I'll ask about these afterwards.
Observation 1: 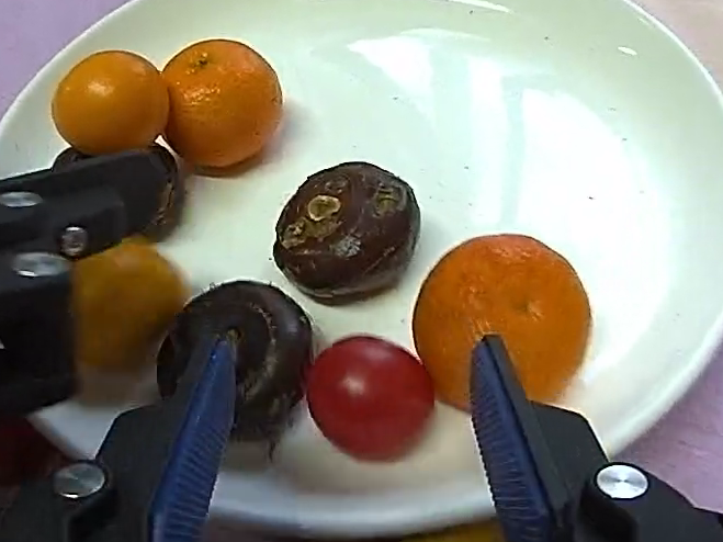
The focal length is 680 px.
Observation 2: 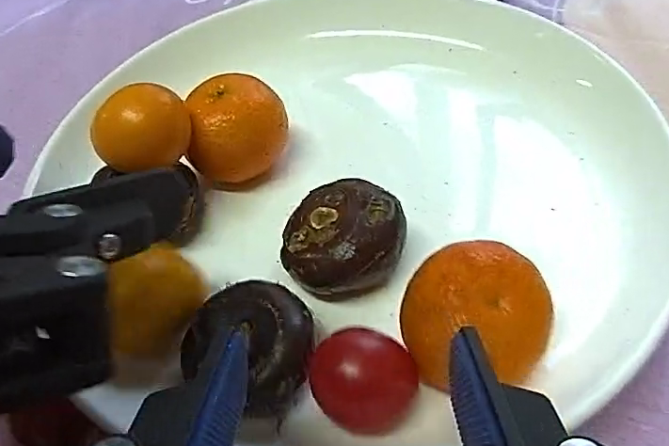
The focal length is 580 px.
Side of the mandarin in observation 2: right.
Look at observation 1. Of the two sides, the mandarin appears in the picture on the right.
